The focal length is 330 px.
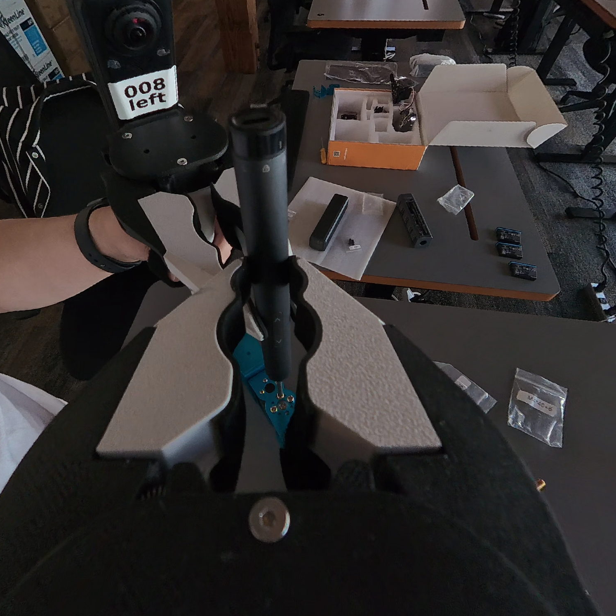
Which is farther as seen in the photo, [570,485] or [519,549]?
[570,485]

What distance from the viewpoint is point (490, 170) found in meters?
1.07

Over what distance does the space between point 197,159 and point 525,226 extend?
3.305 ft

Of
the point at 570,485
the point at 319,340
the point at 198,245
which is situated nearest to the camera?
the point at 319,340

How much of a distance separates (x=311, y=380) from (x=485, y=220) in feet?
3.38

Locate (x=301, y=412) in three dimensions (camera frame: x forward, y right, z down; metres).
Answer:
(0.077, -0.002, 0.023)

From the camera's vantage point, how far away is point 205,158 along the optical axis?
0.19 meters

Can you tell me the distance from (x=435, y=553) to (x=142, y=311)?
0.37 meters

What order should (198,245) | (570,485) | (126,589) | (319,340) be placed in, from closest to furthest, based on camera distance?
1. (126,589)
2. (319,340)
3. (198,245)
4. (570,485)

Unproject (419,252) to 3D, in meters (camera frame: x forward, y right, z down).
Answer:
(0.883, 0.277, -0.151)

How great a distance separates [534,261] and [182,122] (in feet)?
3.07

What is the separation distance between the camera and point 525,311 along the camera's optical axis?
1.64 metres

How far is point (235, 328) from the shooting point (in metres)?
0.10

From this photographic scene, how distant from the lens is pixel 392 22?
62.37 inches

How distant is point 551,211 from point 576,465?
7.095 ft

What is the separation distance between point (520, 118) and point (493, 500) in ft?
4.34

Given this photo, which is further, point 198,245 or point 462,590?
point 198,245

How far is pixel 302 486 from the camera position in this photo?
0.27 m

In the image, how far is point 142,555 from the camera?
4.7 cm

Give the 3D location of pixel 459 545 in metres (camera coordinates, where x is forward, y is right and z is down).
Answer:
(0.052, 0.021, 0.033)

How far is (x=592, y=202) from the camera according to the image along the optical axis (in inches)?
80.13

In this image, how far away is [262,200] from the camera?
0.335ft
